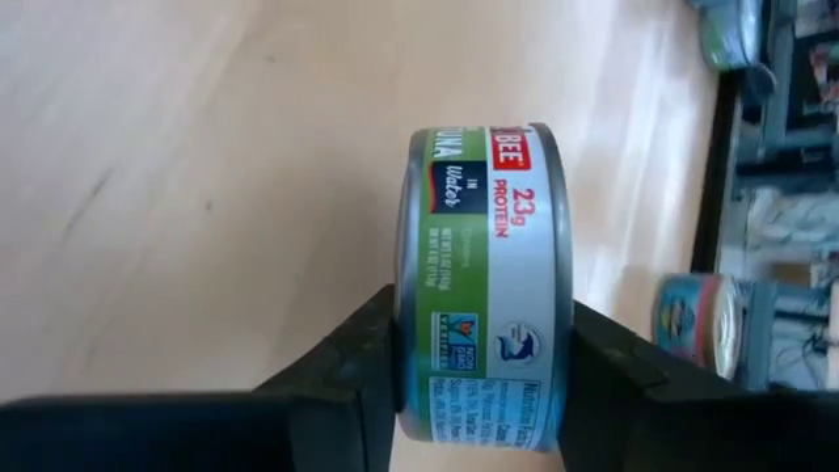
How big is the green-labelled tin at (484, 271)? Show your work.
Actual size ≈ 6.9 cm
Endpoints: (484, 127), (484, 445)
Size in the image = 445 - 127 = 318 px
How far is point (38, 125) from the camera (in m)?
0.091
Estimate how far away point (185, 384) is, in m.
0.112
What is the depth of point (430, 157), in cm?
9.0
